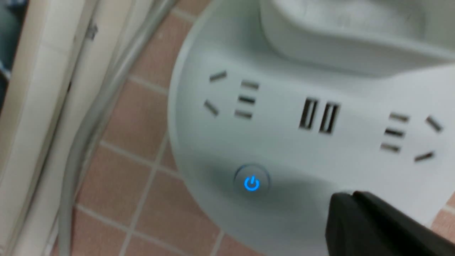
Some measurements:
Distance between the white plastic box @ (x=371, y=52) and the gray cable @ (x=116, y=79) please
About 5 inches, straight-line.

